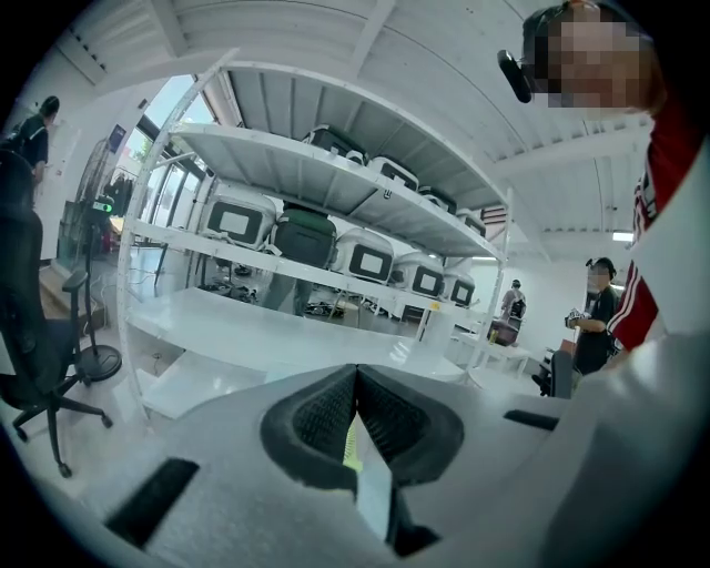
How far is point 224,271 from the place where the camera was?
3.153m

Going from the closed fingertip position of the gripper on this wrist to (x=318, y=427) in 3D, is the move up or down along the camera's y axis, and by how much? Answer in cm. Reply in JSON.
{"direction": "down", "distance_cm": 2.0}

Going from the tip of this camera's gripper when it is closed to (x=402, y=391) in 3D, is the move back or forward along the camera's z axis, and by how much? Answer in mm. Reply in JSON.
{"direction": "back", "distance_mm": 36}

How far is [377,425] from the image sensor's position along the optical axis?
0.271 ft

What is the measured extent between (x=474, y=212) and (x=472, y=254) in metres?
0.474

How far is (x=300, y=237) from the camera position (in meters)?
0.729

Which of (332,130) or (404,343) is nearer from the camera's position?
(332,130)

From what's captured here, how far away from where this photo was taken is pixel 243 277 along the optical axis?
11.611 ft

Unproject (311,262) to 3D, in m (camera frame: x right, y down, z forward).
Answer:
(-0.200, -0.092, 0.767)

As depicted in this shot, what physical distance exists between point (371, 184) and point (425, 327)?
1.386 metres

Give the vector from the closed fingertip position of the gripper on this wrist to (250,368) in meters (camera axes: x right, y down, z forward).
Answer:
(-0.386, 0.265, 0.404)

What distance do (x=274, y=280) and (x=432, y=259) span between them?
1246mm

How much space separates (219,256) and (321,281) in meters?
0.360

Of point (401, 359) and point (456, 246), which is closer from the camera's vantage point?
point (401, 359)

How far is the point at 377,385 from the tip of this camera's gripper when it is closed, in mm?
25

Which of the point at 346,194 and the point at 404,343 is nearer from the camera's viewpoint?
the point at 346,194

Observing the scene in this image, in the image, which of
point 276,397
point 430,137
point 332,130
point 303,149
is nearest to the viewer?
point 276,397

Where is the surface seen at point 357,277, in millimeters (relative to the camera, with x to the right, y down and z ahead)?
(19, -20, 823)

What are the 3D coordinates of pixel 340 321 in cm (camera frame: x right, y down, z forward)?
(-21.9, 62.0, 258.8)

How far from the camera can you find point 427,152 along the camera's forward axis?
0.794 m

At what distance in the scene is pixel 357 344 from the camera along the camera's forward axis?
1001 millimetres

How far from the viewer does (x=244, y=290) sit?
2285 mm

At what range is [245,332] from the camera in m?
0.706

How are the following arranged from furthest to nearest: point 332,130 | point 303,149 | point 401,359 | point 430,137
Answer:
point 401,359, point 430,137, point 332,130, point 303,149

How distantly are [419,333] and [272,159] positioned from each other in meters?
1.735

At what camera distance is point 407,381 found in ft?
0.271

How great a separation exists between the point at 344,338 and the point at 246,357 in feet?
2.008
